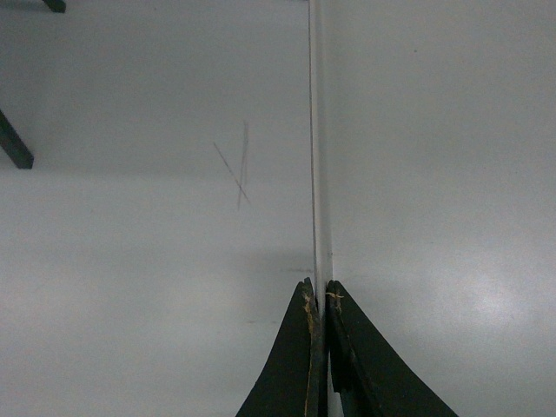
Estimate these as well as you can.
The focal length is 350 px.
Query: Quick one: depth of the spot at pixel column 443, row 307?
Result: 4.4 inches or so.
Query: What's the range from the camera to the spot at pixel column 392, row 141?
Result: Roughly 5.1 inches.
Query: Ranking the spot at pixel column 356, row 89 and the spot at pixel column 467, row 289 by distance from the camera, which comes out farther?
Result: Probably the spot at pixel column 356, row 89.
